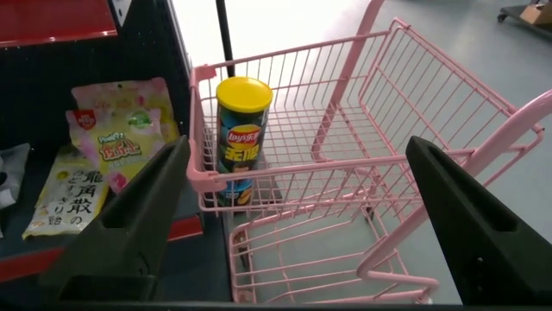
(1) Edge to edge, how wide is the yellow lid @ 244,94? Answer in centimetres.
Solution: About 6.4 cm.
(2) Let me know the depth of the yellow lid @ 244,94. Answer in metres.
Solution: About 0.327 m.
